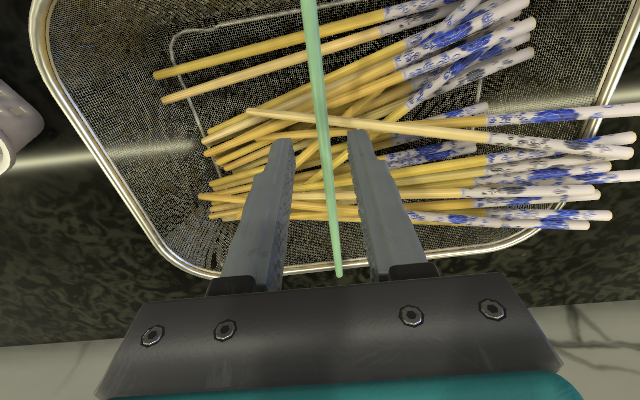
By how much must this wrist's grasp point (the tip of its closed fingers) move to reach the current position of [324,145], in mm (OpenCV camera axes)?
(3, -5, 21)

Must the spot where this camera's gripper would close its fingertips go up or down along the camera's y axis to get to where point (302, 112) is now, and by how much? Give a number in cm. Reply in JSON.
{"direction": "up", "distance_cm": 3.9}

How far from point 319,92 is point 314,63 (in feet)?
0.05

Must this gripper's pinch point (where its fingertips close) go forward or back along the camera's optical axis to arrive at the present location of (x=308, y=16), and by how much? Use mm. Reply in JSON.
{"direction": "back", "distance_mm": 21}

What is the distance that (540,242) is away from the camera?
0.36 m

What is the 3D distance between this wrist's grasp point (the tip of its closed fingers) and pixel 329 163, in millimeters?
30

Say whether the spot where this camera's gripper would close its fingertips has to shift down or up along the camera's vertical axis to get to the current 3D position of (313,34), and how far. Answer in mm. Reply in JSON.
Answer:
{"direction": "up", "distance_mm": 55}

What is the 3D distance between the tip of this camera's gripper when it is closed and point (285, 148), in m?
0.02

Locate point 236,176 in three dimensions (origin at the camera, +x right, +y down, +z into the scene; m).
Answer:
(-0.080, -0.022, 0.278)

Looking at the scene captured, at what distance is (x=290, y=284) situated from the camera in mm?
406

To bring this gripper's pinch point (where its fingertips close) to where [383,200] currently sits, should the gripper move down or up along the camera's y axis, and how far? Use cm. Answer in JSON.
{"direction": "down", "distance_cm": 3.0}

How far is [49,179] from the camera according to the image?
0.995 feet

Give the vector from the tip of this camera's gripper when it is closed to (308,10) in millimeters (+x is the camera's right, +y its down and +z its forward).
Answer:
(-6, -64, -22)

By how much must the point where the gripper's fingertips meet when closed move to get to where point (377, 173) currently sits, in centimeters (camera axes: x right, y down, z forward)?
(2.3, 1.9, -4.7)

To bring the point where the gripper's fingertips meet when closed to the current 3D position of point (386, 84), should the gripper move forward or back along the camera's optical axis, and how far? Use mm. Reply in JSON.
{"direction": "forward", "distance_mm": 44}

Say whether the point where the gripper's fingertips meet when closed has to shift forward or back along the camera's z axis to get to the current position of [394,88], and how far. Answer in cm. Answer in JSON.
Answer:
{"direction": "forward", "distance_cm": 6.3}

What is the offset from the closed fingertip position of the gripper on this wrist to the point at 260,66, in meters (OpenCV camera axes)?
(-0.046, -0.072, 0.055)

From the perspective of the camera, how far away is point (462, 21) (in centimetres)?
20.2

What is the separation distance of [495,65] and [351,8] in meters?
0.11

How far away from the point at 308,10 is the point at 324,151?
0.08 metres
